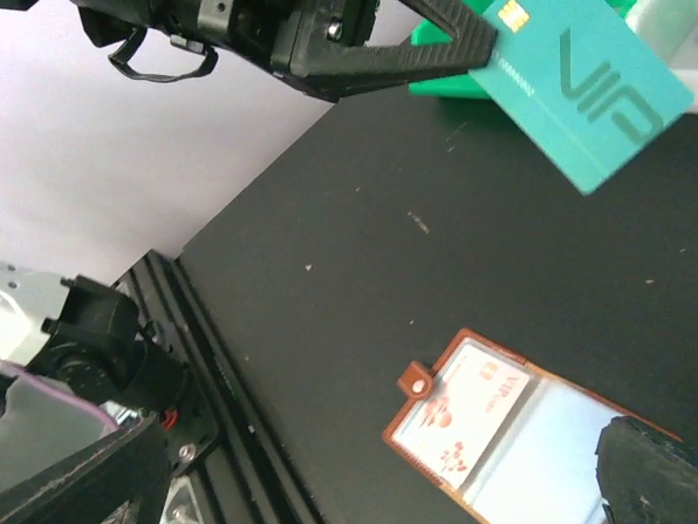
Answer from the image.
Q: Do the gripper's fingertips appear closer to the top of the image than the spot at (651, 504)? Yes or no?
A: Yes.
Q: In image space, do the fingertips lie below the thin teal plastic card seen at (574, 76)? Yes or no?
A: Yes.
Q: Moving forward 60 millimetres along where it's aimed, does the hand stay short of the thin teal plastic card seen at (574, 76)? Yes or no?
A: yes
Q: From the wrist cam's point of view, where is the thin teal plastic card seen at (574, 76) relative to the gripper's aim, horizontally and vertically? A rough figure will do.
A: You'd go 78 millimetres right and 66 millimetres up.
